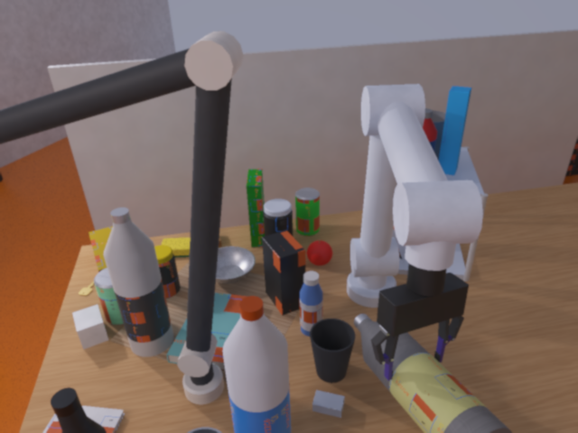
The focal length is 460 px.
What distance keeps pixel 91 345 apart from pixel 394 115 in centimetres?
74.7

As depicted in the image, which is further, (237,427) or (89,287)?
(89,287)

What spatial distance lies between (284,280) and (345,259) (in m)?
0.267

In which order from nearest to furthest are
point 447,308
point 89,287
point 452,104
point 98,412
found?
point 447,308, point 98,412, point 452,104, point 89,287

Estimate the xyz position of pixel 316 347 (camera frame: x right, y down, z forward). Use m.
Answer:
(0.048, 0.230, 0.801)

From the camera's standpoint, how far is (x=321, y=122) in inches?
56.03

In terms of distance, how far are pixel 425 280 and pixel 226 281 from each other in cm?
55.7

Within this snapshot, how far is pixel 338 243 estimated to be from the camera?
48.71 inches

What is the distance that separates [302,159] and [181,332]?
731 millimetres

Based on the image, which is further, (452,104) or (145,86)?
(452,104)

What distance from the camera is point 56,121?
583mm

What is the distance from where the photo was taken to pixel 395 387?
2.277 feet

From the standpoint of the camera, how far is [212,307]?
72.8cm

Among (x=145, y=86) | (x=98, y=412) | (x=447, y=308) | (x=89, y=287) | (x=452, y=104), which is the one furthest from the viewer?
(x=89, y=287)

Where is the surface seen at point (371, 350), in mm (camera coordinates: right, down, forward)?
(136, 220, 751)

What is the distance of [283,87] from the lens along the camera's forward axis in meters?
1.344

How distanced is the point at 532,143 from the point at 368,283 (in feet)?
3.295

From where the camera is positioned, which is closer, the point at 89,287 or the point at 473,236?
the point at 473,236

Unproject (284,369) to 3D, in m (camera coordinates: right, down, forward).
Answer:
(-0.005, 0.206, 0.616)

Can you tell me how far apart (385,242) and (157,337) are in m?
0.495

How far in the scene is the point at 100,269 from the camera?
3.483ft

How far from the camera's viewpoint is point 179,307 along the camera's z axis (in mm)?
1036

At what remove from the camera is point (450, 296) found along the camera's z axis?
2.147 ft
